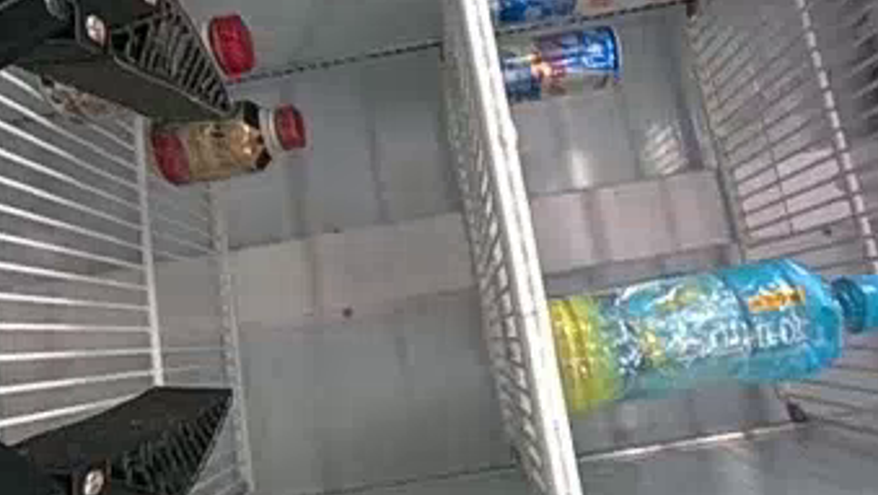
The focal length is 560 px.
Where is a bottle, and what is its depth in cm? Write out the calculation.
Location: (747, 325)
Edge pixels: (721, 271), (738, 379)
Apparent size = sqrt((738 - 721)^2 + (379 - 271)^2) = 109 px
True size ≈ 5.9 cm
Distance from the camera = focal length * true size / apparent size = 560 * 5.9 / 109 = 30.3 cm
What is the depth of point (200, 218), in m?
0.64
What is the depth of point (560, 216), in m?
0.61
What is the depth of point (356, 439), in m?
0.61
